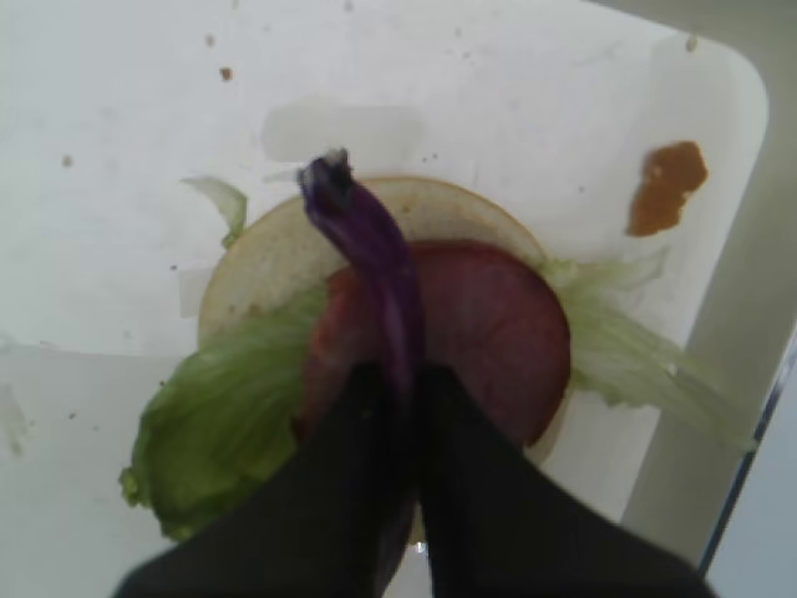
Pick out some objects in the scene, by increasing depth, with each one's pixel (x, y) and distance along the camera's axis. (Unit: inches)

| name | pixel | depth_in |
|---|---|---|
| red ham slice | [491, 318] | 4.9 |
| green lettuce leaf | [219, 427] | 4.9 |
| round bread slice | [280, 256] | 5.4 |
| green lettuce leaf | [614, 356] | 5.5 |
| green lettuce leaf | [229, 201] | 5.8 |
| white tray | [549, 111] | 5.8 |
| brown crumb | [671, 175] | 6.0 |

